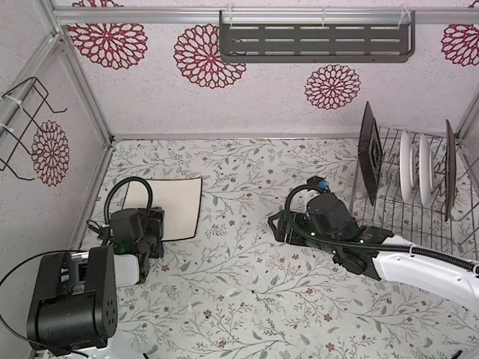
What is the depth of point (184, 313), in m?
0.88
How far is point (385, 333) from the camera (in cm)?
85.1
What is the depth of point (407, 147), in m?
1.00
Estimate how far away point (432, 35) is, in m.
1.01
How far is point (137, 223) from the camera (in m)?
0.79
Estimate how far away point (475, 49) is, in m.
1.05
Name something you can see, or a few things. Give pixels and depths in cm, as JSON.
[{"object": "black square floral plate", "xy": [370, 150], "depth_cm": 92.9}, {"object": "white round plate", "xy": [407, 153], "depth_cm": 98.2}, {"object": "black square plate yellow rim", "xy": [451, 150], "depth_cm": 93.1}, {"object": "round plate red rim", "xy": [426, 155], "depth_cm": 98.2}, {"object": "wire dish rack", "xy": [434, 191], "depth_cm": 101.3}]
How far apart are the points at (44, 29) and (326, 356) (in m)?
1.03
